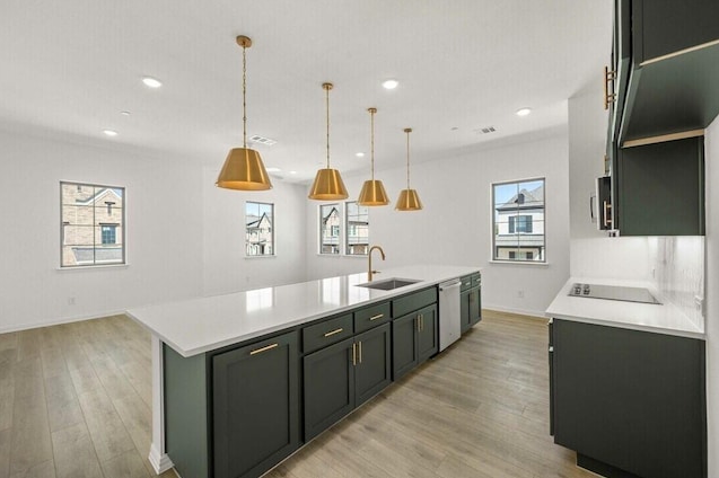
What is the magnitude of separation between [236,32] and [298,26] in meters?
0.48

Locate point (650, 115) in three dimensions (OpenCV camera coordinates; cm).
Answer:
(112, -48, 121)

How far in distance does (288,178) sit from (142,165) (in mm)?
3105

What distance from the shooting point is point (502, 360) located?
3.38m

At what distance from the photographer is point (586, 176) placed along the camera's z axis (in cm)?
348

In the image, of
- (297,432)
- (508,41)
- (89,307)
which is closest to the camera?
(297,432)

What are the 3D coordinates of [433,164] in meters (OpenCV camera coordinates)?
(1.51, -1.52, 6.34)

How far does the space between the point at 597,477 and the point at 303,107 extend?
404cm

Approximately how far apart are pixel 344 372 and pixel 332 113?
3034 millimetres

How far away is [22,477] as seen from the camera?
1.79m

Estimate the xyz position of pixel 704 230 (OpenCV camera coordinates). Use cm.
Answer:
(166, -4, 151)

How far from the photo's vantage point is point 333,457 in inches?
75.6

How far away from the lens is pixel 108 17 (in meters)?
2.17

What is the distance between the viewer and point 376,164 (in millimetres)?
6669

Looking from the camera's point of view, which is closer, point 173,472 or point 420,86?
point 173,472

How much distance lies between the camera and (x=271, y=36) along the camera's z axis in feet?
7.85

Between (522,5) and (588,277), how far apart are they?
8.85 feet

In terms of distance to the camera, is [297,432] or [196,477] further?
[297,432]

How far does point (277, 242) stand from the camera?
8215 millimetres

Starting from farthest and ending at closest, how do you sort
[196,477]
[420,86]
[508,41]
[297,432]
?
[420,86]
[508,41]
[297,432]
[196,477]

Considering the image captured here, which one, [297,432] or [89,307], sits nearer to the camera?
[297,432]

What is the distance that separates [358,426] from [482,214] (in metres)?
4.49

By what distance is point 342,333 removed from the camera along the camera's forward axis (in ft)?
7.12
